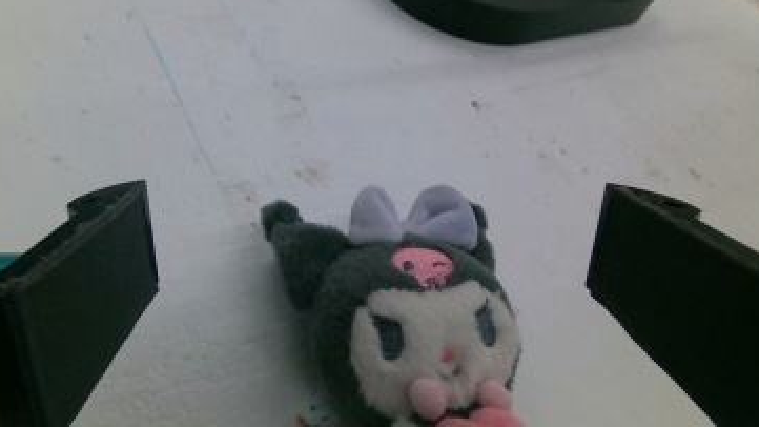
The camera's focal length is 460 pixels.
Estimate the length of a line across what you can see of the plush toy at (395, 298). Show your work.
True size ≈ 6.2 cm
Edge pixels: (309, 325), (492, 270)
Size in pixels = sqrt((492 - 309)^2 + (325 - 270)^2) = 191 px
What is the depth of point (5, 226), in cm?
17.5
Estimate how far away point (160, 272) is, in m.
0.17
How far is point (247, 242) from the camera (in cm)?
19.1
